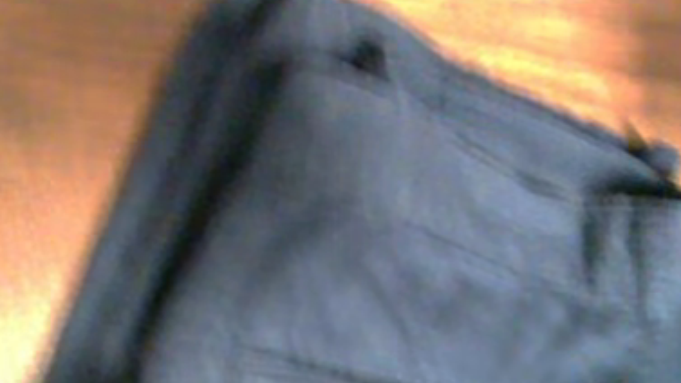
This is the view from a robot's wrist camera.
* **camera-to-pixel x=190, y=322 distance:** 20.3 centimetres.
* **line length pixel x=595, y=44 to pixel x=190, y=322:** 25.2 centimetres.
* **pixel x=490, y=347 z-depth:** 26.8 centimetres.
